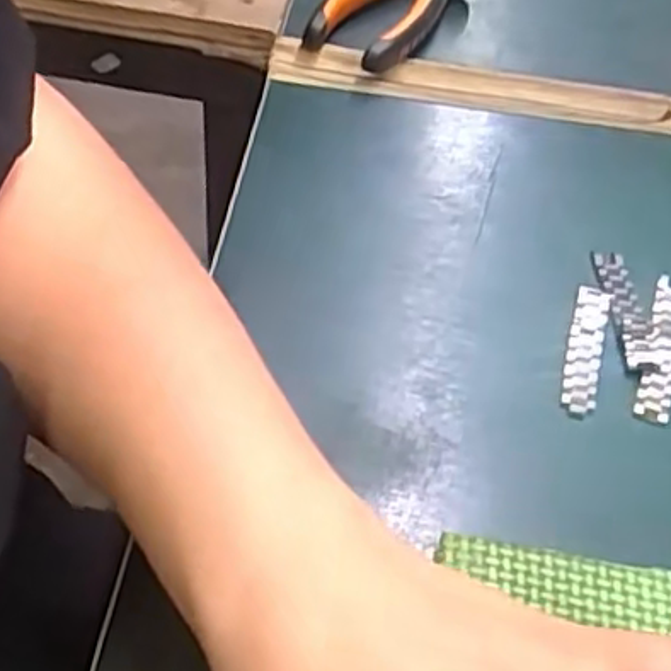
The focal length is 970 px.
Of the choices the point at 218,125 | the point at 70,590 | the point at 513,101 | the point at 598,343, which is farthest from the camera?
the point at 218,125

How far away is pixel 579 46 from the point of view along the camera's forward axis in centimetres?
55.1

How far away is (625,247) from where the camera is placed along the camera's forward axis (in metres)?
0.426

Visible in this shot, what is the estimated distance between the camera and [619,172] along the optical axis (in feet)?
1.501

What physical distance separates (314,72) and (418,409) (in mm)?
217

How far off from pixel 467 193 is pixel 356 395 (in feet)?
0.427

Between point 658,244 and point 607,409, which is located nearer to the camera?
point 607,409

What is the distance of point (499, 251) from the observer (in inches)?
16.66

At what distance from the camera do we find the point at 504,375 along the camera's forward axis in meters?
0.379

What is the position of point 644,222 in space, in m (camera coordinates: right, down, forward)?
(0.136, -0.051, 0.431)

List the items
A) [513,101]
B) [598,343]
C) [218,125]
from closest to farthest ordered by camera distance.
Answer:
[598,343] → [513,101] → [218,125]

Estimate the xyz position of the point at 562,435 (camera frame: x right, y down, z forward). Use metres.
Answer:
(0.084, 0.036, 0.367)

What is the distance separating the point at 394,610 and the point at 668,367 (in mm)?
205

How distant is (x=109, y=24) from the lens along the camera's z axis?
549 millimetres

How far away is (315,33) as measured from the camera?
1.638 feet

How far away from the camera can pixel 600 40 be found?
55.6 cm

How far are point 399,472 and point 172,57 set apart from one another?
0.315m

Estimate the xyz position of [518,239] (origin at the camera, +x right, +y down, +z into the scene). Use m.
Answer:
(0.080, -0.043, 0.428)

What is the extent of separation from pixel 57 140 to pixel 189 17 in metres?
0.267

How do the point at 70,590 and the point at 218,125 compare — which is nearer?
the point at 70,590

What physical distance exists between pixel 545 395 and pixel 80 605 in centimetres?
18.5

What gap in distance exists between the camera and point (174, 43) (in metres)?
0.548
